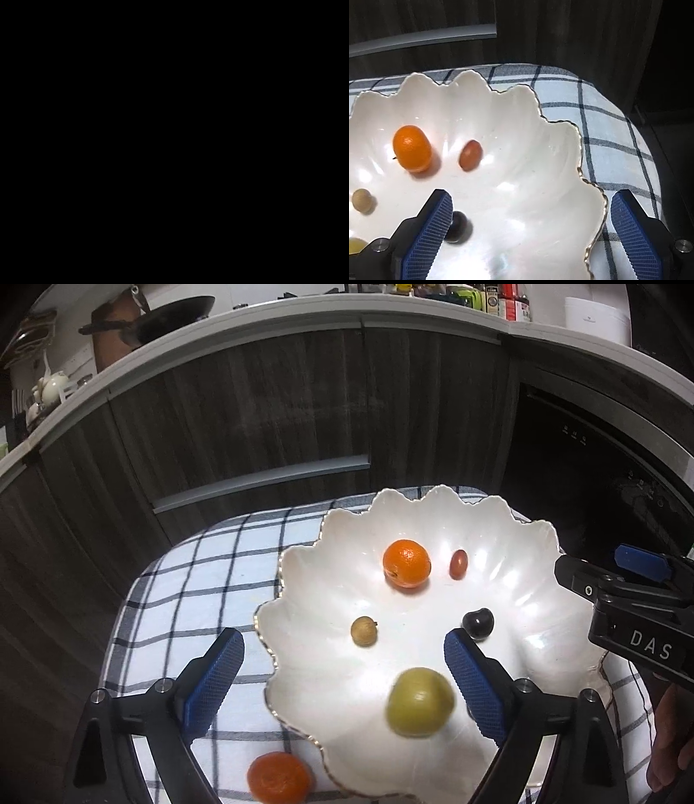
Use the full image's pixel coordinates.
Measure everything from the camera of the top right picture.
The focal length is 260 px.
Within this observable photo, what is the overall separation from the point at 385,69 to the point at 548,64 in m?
0.457

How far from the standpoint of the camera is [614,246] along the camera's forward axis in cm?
19.7

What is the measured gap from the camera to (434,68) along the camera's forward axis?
65.4 centimetres

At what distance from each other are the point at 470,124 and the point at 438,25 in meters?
0.427

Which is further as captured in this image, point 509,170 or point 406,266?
point 509,170

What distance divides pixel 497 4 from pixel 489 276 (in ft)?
1.792

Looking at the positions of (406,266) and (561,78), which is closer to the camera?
(406,266)

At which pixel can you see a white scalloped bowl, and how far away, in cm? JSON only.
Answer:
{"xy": [460, 82], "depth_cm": 25.5}

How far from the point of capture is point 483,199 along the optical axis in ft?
0.768

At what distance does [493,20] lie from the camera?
57.0 cm

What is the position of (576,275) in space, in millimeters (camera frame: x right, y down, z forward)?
(32, 83, 141)

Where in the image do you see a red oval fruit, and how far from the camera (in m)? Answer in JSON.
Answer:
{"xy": [471, 155], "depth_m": 0.248}

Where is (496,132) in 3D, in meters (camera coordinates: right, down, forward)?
(-0.024, -0.007, 0.253)

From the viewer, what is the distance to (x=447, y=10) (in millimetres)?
538

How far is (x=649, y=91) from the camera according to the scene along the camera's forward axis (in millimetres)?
649

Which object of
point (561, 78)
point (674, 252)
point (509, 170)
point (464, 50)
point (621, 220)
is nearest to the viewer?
point (674, 252)

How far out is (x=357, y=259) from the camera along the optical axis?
0.067m

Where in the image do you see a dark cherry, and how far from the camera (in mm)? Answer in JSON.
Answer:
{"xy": [458, 227], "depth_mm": 195}

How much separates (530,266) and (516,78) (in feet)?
0.794

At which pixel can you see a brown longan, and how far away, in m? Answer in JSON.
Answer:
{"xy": [362, 200], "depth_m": 0.212}

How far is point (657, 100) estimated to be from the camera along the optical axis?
2.030ft
